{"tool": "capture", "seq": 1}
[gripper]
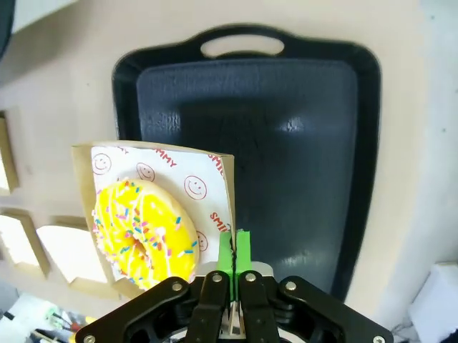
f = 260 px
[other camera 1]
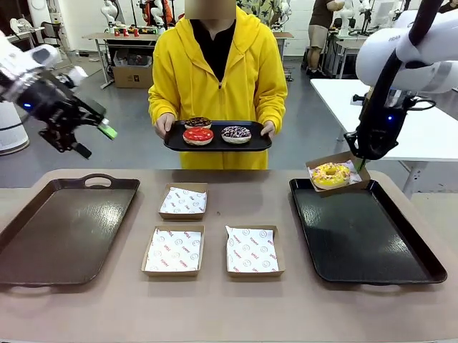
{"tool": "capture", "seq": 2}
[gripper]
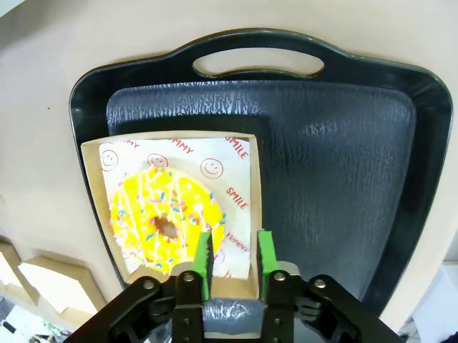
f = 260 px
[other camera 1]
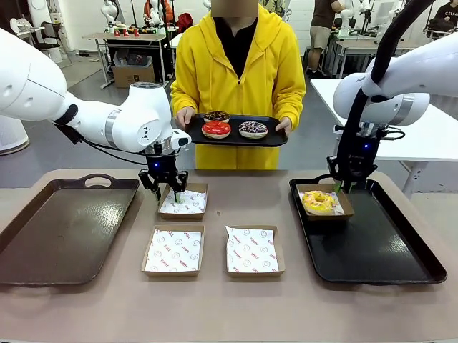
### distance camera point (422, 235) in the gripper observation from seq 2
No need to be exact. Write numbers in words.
twenty-one centimetres

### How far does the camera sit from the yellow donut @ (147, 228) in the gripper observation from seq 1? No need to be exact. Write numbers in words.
sixteen centimetres

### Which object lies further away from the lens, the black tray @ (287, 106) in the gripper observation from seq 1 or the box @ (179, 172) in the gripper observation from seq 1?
the black tray

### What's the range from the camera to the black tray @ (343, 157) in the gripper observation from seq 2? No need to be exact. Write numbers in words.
eighteen centimetres

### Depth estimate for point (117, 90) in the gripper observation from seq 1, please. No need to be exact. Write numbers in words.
twenty-six centimetres

